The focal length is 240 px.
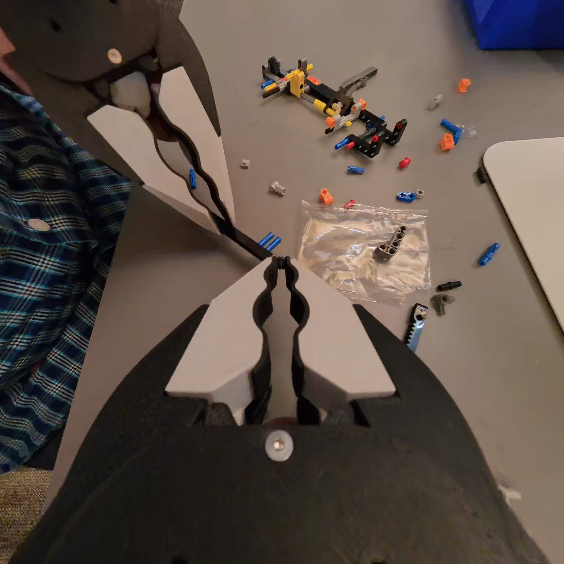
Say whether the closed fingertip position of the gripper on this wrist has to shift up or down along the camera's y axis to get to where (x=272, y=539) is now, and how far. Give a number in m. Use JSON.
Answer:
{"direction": "down", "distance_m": 0.056}

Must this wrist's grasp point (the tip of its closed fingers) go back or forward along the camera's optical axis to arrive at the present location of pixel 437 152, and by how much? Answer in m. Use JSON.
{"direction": "forward", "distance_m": 0.089}

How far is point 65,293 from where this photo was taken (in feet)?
0.64

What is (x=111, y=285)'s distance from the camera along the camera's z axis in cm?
20.7

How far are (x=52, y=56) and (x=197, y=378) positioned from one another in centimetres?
17.0

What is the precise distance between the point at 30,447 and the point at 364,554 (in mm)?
306

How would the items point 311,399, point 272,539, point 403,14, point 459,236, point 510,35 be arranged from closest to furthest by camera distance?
1. point 272,539
2. point 311,399
3. point 459,236
4. point 510,35
5. point 403,14

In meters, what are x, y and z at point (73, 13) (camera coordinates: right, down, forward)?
(-0.101, -0.130, 0.114)

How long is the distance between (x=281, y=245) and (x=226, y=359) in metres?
0.15

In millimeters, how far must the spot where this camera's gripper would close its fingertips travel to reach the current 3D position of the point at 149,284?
128

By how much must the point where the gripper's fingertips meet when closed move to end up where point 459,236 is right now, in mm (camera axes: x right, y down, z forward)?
(152, -24, 51)

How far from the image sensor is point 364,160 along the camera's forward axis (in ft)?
0.80

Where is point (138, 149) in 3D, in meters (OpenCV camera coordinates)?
(-0.089, -0.082, 0.146)

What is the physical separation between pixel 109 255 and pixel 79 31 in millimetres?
179

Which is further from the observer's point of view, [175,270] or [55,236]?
[175,270]

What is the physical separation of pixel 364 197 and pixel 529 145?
17.2 cm

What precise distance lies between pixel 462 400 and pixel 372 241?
130 mm

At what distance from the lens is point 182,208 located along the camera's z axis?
6.83 inches

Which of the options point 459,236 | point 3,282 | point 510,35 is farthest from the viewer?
point 510,35

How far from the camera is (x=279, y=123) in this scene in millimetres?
274

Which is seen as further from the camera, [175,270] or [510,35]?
[510,35]

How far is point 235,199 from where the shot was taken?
23.6 cm

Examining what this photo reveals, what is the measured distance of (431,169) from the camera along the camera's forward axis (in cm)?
23.4

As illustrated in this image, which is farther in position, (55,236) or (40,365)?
(40,365)

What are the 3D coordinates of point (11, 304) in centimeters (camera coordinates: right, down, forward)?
(-17.5, 1.4, 15.3)

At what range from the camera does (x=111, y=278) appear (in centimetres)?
21.0

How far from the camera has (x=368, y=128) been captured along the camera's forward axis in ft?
0.84
